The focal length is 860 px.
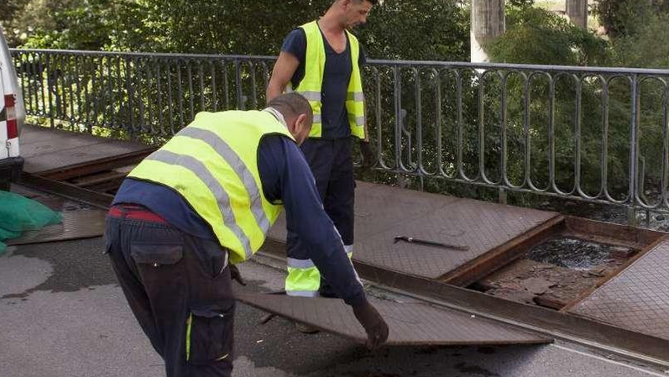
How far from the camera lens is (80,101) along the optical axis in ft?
37.5

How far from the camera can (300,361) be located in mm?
4502

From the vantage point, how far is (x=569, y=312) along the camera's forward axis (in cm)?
478

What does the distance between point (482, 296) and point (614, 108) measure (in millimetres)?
7285

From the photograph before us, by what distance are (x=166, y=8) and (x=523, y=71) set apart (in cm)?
738

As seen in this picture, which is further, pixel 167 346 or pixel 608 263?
pixel 608 263

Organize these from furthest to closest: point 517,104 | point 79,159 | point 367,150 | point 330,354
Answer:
point 517,104, point 79,159, point 367,150, point 330,354

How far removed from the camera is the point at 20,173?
307 inches

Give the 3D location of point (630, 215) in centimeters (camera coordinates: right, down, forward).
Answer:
(225, 20, 654)

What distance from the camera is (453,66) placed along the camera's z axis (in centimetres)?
723

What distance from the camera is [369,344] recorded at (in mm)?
3315

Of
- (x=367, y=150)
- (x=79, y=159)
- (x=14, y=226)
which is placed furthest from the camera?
(x=79, y=159)

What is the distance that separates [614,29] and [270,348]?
28728mm

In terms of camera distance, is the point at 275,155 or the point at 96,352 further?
the point at 96,352

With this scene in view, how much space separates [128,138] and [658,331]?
27.5 ft

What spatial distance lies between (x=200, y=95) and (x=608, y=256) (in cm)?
514

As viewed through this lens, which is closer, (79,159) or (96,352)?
(96,352)

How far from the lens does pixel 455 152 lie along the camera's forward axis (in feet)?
31.6

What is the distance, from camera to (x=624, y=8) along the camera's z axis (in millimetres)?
30935

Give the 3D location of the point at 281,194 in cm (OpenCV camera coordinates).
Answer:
(-19, 2, 316)

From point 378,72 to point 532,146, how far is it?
4.31 meters

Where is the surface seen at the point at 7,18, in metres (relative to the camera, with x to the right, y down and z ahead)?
(-10.81, -5.60, 28.50)

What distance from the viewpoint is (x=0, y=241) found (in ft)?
22.2
